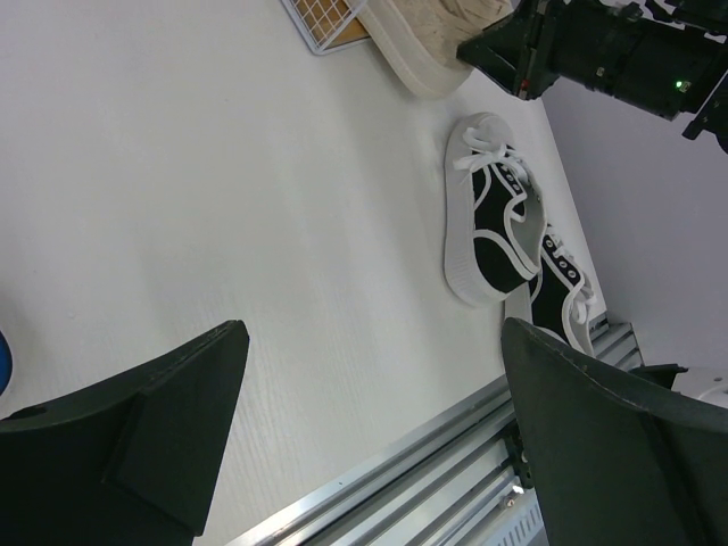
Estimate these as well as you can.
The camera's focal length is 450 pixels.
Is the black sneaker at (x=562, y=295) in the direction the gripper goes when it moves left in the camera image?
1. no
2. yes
1
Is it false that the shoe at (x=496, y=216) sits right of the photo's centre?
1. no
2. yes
1
